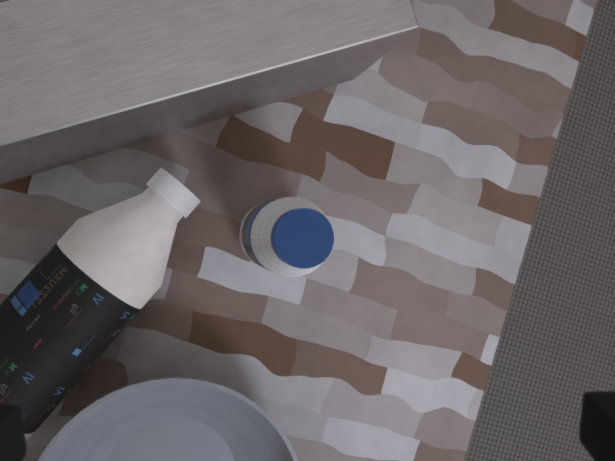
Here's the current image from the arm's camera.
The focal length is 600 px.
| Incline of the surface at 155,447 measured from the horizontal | 0° |
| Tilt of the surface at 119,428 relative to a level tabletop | 34° |
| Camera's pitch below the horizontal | 77° |
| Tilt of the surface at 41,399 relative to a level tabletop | 44° |
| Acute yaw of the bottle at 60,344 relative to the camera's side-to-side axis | 49° |
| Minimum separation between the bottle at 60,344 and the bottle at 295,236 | 3 centimeters |
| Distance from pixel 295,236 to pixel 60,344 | 14 centimeters |
